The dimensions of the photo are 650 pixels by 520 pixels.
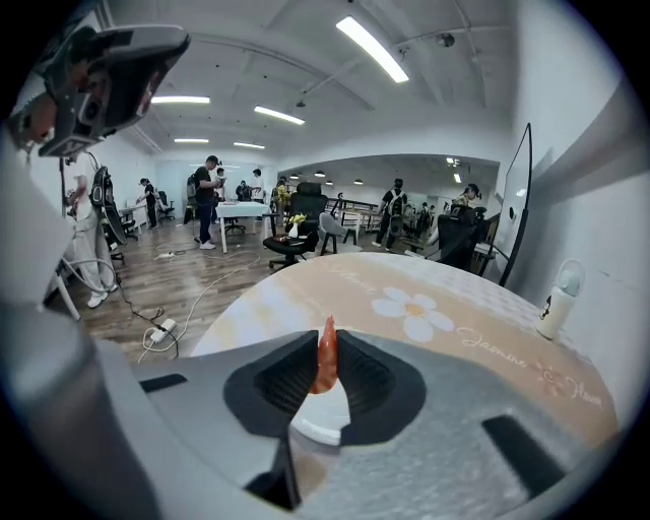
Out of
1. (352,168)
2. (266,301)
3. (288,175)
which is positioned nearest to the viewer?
(266,301)

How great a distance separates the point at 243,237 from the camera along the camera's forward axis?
10.518ft

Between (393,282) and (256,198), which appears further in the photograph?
(256,198)

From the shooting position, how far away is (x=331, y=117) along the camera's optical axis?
361.5 cm

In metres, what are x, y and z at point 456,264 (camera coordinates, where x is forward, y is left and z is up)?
(1.170, -1.204, -0.080)

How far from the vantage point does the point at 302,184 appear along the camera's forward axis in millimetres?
1826

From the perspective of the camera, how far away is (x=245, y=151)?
4.98 m

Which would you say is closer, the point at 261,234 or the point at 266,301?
the point at 266,301

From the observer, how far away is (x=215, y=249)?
7.693ft

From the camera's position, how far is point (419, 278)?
45.0cm

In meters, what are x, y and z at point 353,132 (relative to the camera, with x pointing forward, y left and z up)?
(3.275, -0.699, 3.173)

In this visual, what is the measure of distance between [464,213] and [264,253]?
270.6 cm

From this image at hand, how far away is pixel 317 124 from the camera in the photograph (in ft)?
13.56

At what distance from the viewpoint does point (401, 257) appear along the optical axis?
0.64 meters

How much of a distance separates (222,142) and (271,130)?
2.06m

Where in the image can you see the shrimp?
(326, 359)

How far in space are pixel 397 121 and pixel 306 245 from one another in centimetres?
328.6

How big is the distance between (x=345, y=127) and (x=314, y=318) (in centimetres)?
479.0
